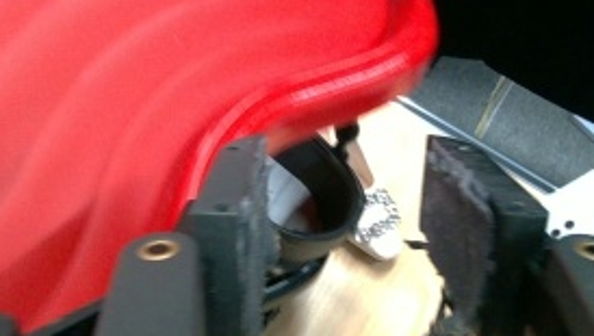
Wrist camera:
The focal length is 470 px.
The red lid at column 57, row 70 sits 13.3 centimeters from the camera.
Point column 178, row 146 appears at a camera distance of 14.6 centimeters.
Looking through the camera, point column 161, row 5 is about 15.5 centimeters away.
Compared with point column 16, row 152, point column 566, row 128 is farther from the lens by 147.6 centimeters.
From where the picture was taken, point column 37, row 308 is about 12.1 centimeters away.
